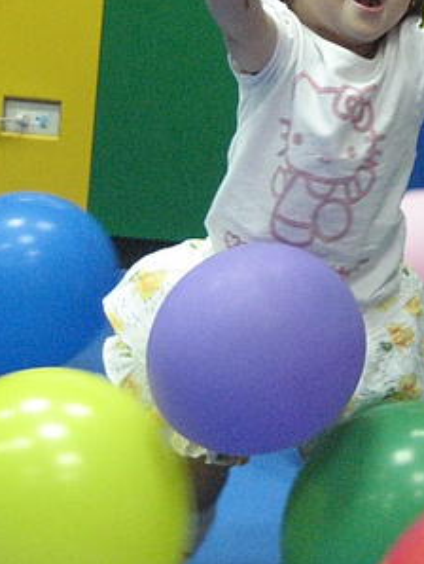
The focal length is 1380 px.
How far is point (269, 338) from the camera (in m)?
1.04
